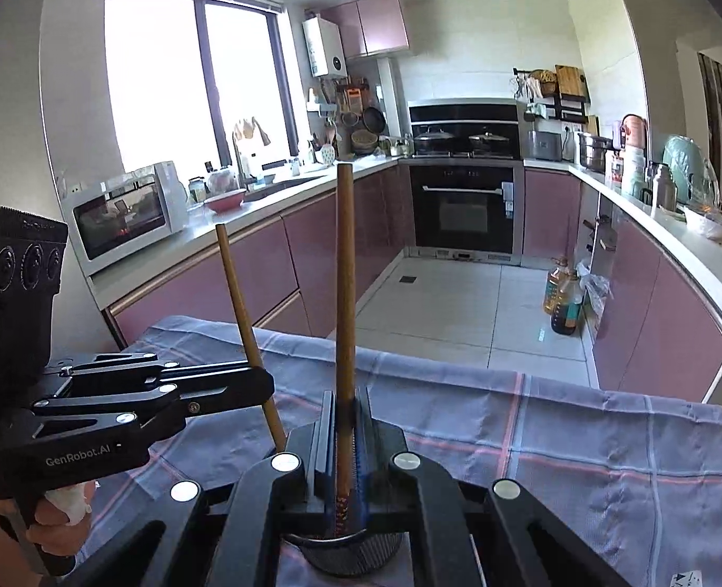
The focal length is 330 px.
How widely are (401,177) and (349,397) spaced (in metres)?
2.385

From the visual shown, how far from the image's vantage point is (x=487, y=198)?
2096 millimetres

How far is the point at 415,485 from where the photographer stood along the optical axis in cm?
6.3

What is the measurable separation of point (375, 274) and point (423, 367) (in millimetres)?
1751

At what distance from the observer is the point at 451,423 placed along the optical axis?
283 millimetres

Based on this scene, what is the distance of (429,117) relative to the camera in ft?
7.750

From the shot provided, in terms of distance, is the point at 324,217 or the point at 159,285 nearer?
the point at 159,285

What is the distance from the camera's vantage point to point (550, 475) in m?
0.209

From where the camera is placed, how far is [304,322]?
4.517ft

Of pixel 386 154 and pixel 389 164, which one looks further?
pixel 386 154

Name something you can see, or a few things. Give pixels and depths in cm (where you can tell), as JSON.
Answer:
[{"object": "dark mesh holder", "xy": [352, 555]}, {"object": "checked cloth", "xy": [577, 462], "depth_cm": 21.1}]

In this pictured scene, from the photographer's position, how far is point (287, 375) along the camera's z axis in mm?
375

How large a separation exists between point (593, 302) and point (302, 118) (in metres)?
2.219

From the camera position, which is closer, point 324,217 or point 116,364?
point 116,364

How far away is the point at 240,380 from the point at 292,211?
3.893 ft

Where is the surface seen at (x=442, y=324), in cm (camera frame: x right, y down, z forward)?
(44.7, 16.4, 172.6)

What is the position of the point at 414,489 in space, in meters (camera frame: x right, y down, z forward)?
(0.013, 0.044, 0.063)

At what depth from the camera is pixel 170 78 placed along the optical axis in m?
1.209
